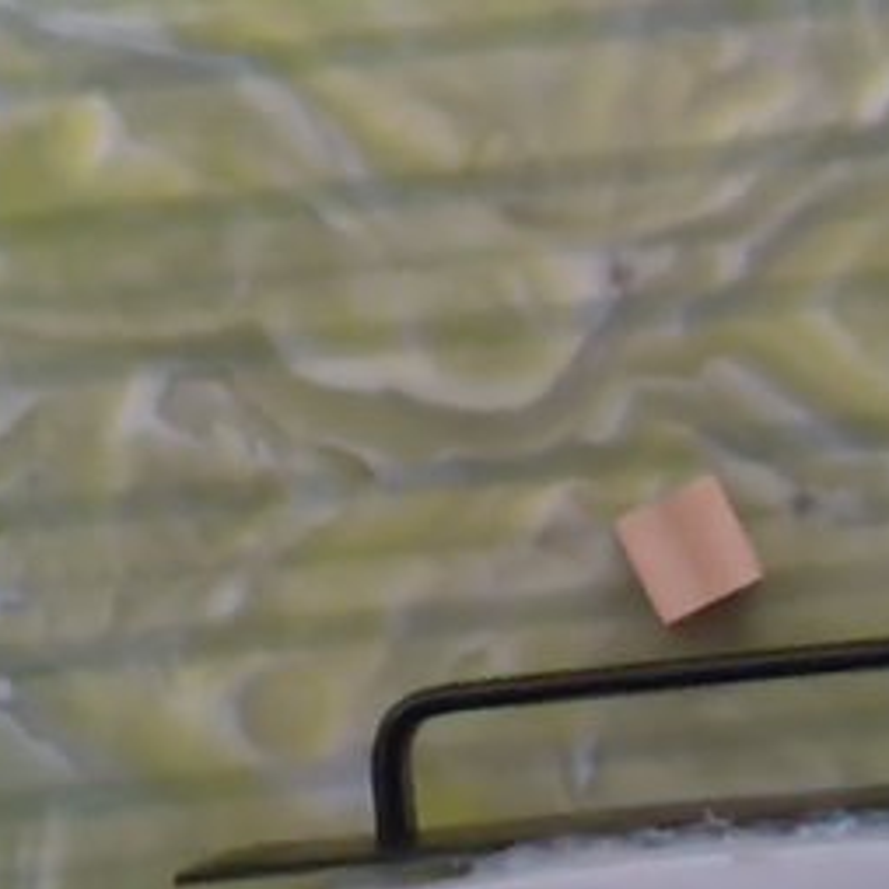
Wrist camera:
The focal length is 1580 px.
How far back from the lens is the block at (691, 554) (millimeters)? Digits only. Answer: 409
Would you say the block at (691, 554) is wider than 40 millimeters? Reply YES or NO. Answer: NO
